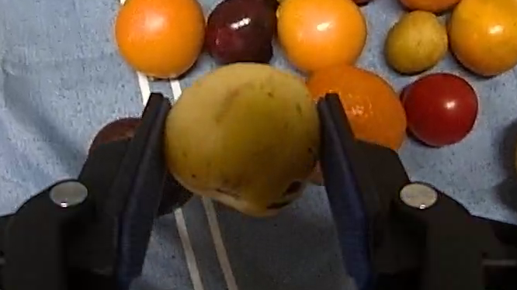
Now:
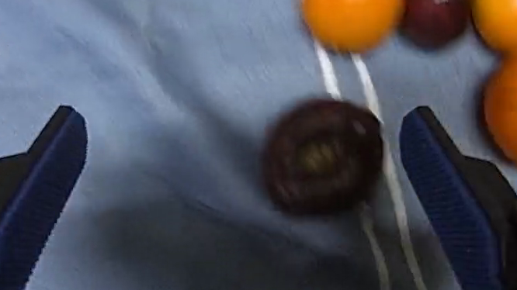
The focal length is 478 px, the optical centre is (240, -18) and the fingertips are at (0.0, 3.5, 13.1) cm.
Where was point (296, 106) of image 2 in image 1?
[108, 126]
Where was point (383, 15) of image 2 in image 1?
[182, 45]
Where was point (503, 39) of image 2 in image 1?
[306, 63]
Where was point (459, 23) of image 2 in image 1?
[265, 49]
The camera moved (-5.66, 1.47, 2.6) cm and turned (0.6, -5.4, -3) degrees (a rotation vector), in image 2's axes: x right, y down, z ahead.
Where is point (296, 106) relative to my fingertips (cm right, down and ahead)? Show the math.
In image 1: (108, 126)
Lens distortion: too large to triangulate
Estimated depth ≈ 15.5 cm
Right of the camera = (x − centre x) × depth / focal length = (296 − 240) × 15.5 / 478 = 1.8 cm
Down from the camera = (y − centre y) × depth / focal length = (106 − (-18)) × 15.5 / 478 = 4.0 cm
Offset = (right, down, depth) − fingertips = (1.8, 4.0, 15.5) − (0.0, 3.5, 13.1) = (1.8, 0.5, 2.4) cm
Between the fingers? no
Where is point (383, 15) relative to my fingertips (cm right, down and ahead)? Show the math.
In image 1: (182, 45)
Lens distortion: small
Corrected for the turn = (182, 45) rotated by (-0.6, 5.4, 3) degrees = (224, 48)
Disparity in x = 224 − 383 = -159 px
Pixels from centre = 224 − 240 = -16 px
Depth = (focal length × move right − pixels from centre × move ahead) / disparity = (478 × (-5.66) − (-16) × 2.6) / (-159) = (-2705.48 − (-41.6)) / (-159) = -2663.88 / (-159) = 16.8 cm
Right of the camera ≈ 5.2 cm
Down from the camera ≈ 1.2 cm
Offset = (right, down, depth) − fingertips = (5.2, 1.2, 16.8) − (0.0, 3.5, 13.1) = (5.2, -2.3, 3.7) cm
Between the fingers? no
